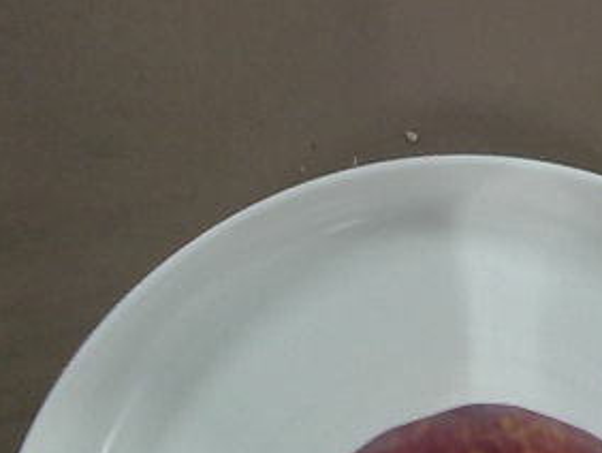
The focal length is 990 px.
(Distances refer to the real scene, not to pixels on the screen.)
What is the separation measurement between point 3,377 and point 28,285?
0.065 ft

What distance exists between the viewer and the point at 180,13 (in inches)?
8.42

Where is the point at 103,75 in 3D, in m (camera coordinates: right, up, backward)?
(-0.042, 0.032, -0.216)

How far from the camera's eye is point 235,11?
0.213 m

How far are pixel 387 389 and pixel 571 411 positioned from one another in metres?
0.039

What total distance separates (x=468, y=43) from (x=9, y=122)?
0.324ft

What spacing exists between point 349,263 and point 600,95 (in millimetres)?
65

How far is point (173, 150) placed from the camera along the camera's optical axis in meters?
0.215

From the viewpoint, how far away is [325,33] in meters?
0.212

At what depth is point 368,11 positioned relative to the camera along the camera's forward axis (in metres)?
0.211

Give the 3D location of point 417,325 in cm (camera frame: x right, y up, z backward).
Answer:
(2.4, -2.1, -20.8)

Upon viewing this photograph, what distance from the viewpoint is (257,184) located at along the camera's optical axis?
0.214m

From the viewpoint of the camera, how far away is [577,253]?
0.202 meters

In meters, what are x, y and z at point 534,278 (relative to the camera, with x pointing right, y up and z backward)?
(0.049, -0.011, -0.205)

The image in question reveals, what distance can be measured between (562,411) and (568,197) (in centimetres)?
4.6

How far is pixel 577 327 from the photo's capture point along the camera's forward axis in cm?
20.6

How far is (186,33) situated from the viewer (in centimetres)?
21.4
